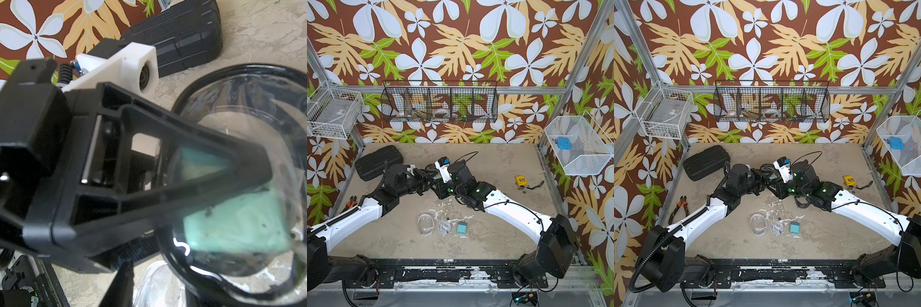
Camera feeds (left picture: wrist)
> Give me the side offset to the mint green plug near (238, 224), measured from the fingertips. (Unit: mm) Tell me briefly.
Around 31 mm right.
